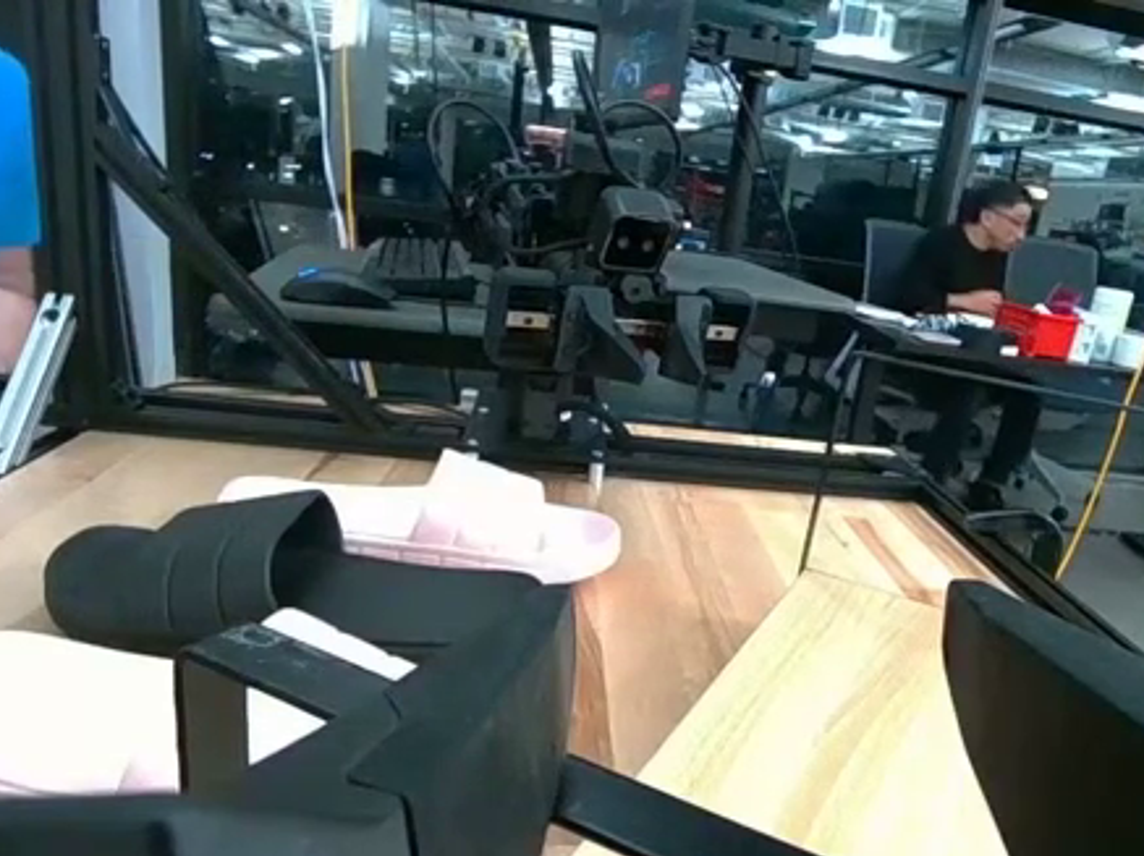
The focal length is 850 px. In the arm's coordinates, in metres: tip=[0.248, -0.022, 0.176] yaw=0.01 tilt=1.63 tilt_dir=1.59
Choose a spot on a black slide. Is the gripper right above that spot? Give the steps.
Black slide: at (160, 587)
Where the gripper would land: below the image
Offset right in the image ≈ -0.240 m
Offset up in the image ≈ 0.263 m
Image right, in the arm's axes = (cos(yaw), sin(yaw)) = (cos(0.01), sin(0.01)) = (1.000, 0.010)
Image up, in the arm's axes = (-sin(yaw), cos(yaw)) = (-0.010, 1.000)
Move = offset right × image right + offset up × image up = -0.240 × (1.000, 0.010) + 0.263 × (-0.010, 1.000) = (-0.243, 0.261) m
Goal = tip + move = (0.248, -0.022) + (-0.243, 0.261) = (0.005, 0.239) m
Length of the move = √((-0.243)² + 0.261²) = 0.357 m
Lined up (within 0.02 m)? 0.357 ≥ 0.02, so no
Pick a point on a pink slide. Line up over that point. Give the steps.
Pink slide: at (475, 522)
Where the gripper would land: below the image
Offset right in the image ≈ -0.120 m
Offset up in the image ≈ 0.382 m
Image right, in the arm's axes = (cos(yaw), sin(yaw)) = (cos(0.01), sin(0.01)) = (1.000, 0.010)
Image up, in the arm's axes = (-sin(yaw), cos(yaw)) = (-0.010, 1.000)
Move = offset right × image right + offset up × image up = -0.120 × (1.000, 0.010) + 0.382 × (-0.010, 1.000) = (-0.124, 0.381) m
Goal = tip + move = (0.248, -0.022) + (-0.124, 0.381) = (0.124, 0.359) m
Length of the move = √((-0.124)² + 0.381²) = 0.401 m
Lined up before moving (within 0.02 m)? 0.401 ≥ 0.02, so no
